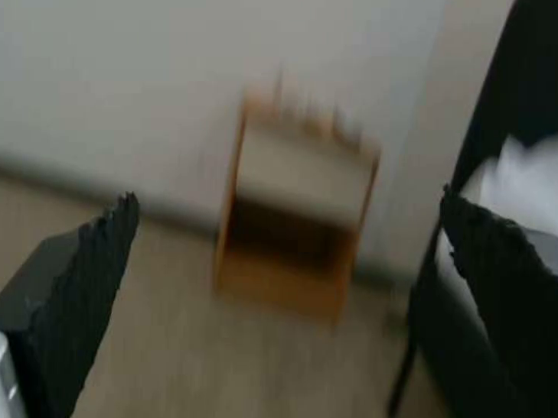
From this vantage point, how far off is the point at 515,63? Close to 0.697 metres.
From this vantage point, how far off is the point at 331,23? Close to 1.230 metres.
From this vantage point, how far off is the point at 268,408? Close to 0.834 metres.
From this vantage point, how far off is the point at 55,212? Close to 1.176 metres.
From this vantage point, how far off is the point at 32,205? Close to 1.165 metres.
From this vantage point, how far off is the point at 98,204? Close to 1.288 metres.
